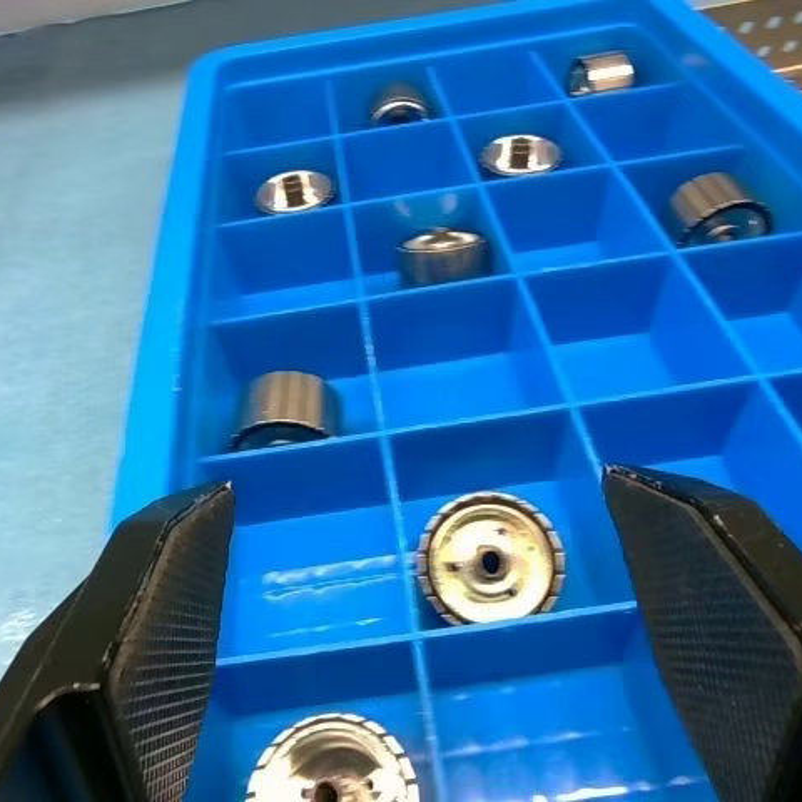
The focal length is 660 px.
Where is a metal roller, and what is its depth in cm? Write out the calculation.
Location: (291, 408)
Edge pixels: (241, 413), (338, 400)
Size in pixels = √((338 − 241)² + (413 − 400)²) = 98 px
True size ≈ 2.9 cm
Depth = focal length × true size ÷ size in pixels = 660 × 2.9 ÷ 98 = 19.5 cm
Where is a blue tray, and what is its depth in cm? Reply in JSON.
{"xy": [729, 366], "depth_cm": 18.7}
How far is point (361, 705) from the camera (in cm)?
16.3
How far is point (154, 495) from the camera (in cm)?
15.5
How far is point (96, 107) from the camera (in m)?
0.445
